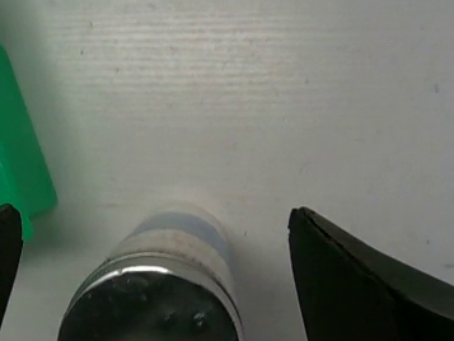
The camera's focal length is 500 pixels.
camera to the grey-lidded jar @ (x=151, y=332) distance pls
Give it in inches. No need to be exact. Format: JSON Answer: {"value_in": 6}
